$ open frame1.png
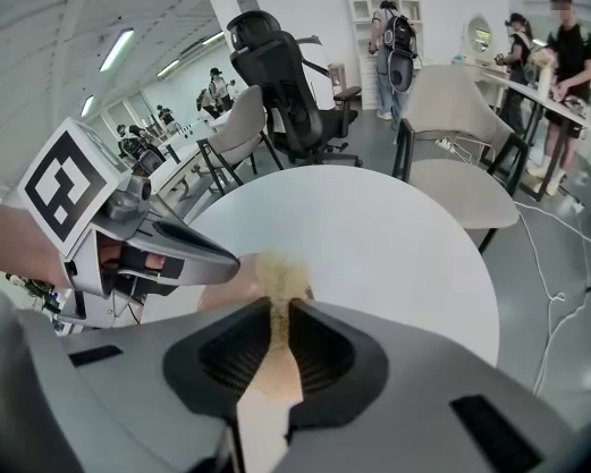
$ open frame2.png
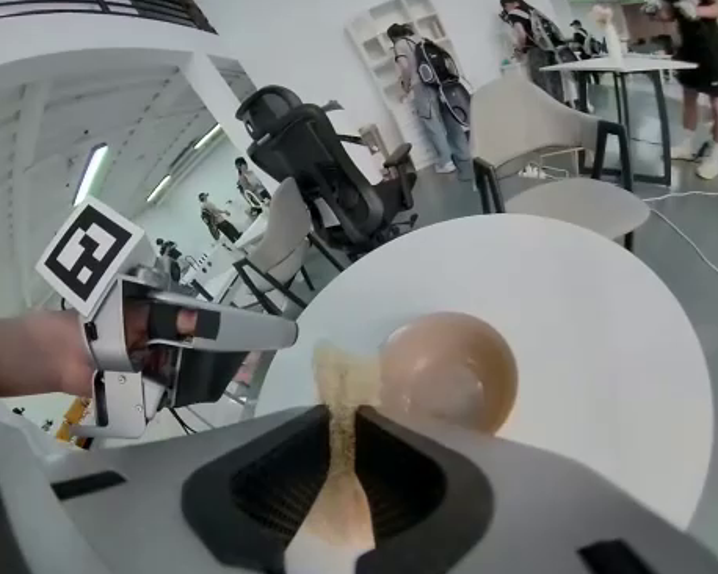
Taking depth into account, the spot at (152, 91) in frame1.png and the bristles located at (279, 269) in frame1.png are 264.9in apart.
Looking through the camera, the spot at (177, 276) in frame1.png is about 4.7in away.
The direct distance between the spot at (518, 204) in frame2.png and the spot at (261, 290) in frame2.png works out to 45.1in.
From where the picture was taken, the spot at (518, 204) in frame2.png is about 26.2in away.
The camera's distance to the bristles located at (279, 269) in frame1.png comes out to 4.6in.
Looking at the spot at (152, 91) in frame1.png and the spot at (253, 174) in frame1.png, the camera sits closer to the spot at (253, 174) in frame1.png.
